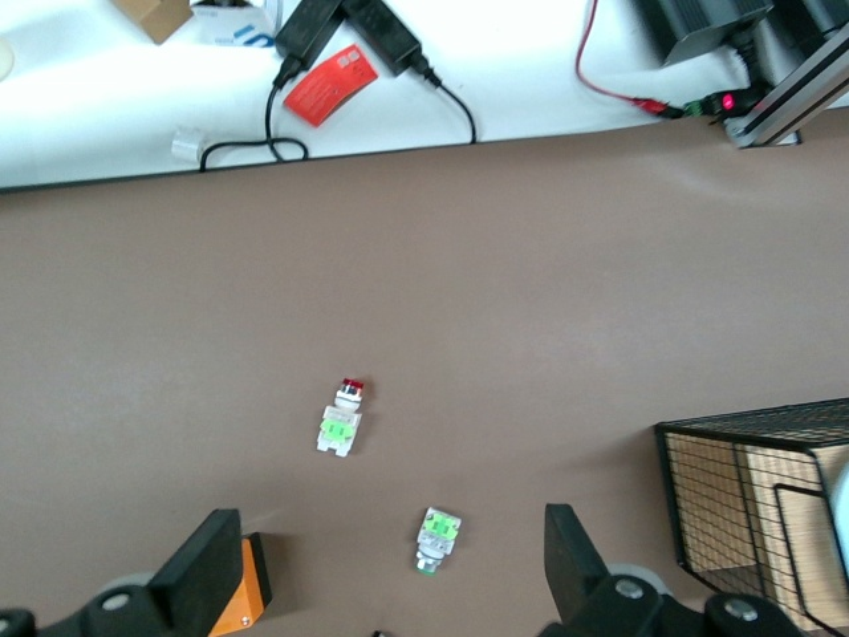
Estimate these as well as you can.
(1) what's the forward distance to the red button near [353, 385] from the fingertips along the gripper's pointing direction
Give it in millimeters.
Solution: The red button near [353, 385]: 405mm.
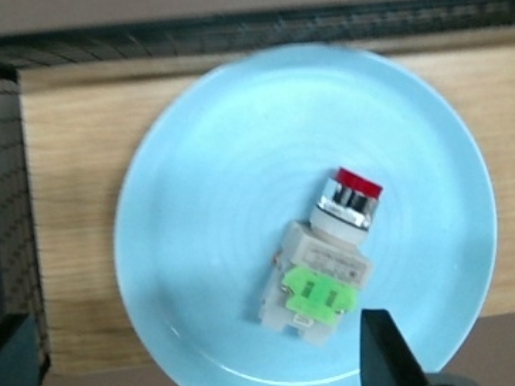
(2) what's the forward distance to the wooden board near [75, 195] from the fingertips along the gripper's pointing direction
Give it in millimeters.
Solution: The wooden board near [75, 195]: 104mm.
